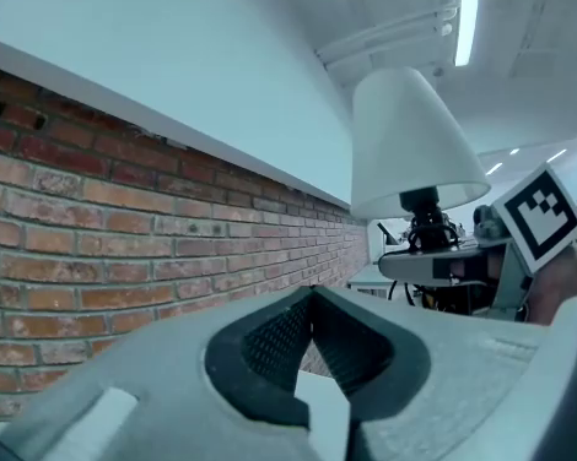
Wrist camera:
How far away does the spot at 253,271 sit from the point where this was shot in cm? 73.4
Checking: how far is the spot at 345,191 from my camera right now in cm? 140.1
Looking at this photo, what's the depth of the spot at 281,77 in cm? 73.9
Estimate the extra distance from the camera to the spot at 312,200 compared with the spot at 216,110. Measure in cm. 75.8
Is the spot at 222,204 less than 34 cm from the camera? No.
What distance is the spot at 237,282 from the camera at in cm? 66.5
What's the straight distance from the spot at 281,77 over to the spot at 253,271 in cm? 92.1
